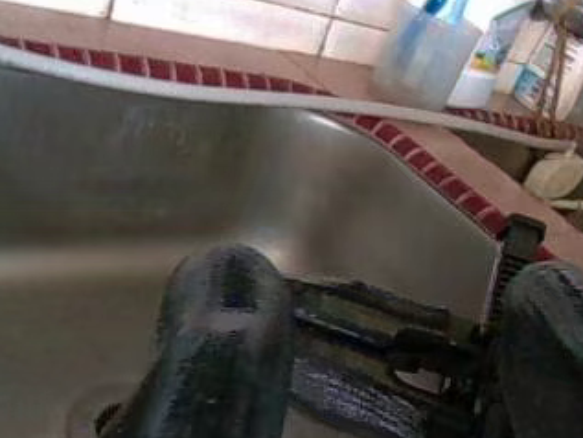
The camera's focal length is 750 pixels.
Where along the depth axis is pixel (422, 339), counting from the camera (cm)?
17.8 centimeters.
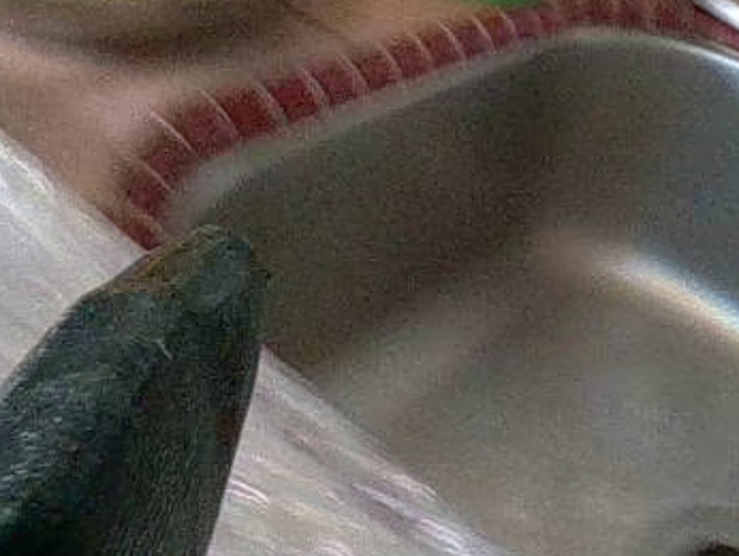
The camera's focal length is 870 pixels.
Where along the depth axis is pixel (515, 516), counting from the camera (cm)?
36.1 centimeters.
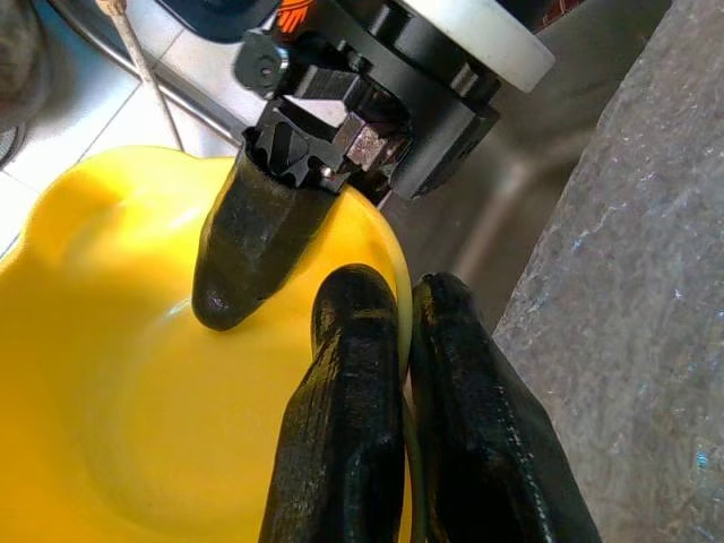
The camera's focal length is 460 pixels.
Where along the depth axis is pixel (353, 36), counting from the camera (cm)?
9.0 centimeters.
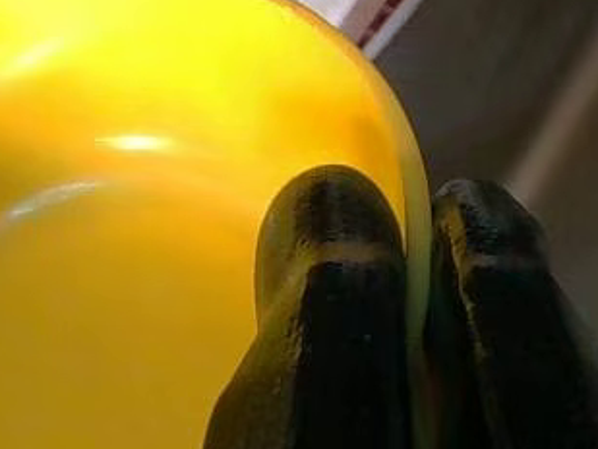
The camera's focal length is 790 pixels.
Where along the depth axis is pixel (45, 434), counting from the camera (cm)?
14.0 centimeters.
